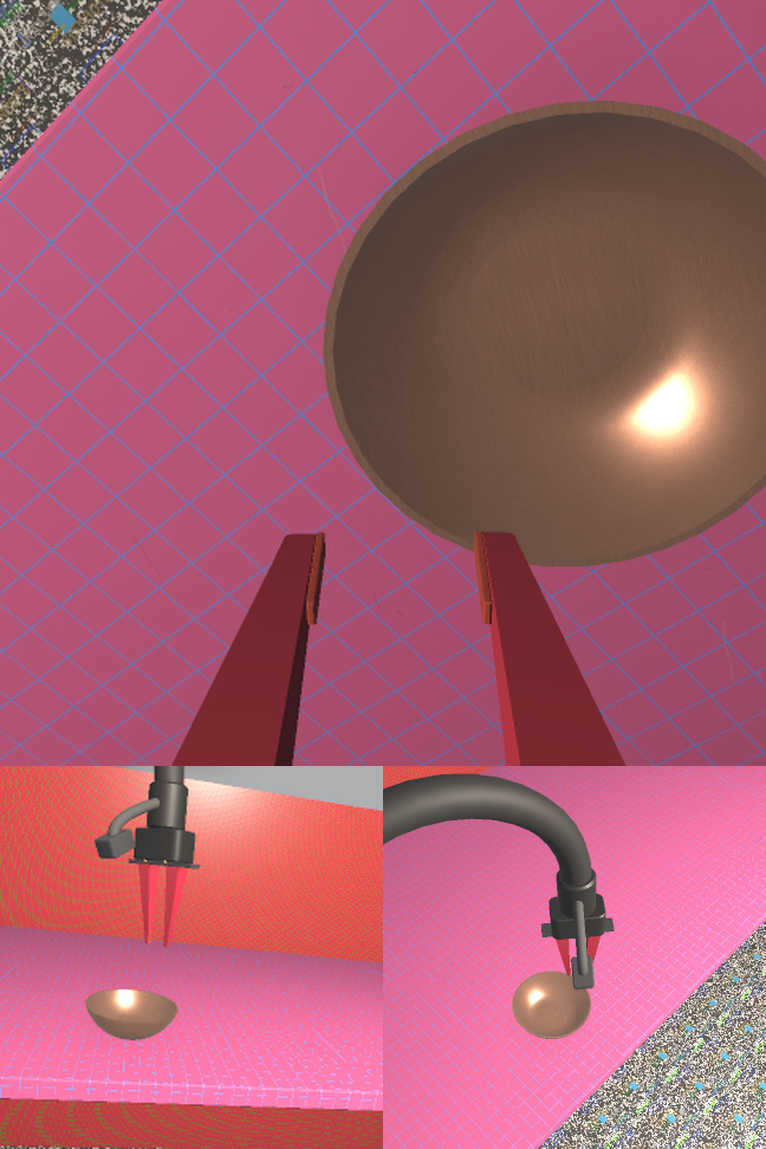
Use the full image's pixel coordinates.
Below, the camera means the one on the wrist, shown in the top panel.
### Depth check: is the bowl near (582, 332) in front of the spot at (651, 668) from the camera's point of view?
yes

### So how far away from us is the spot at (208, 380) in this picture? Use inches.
around 12.4 inches

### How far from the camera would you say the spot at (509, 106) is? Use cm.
around 26.6 centimetres

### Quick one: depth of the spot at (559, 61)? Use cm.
around 25.9 centimetres

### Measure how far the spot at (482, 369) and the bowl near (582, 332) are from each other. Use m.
around 0.036 metres

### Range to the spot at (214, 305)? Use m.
around 0.302 metres

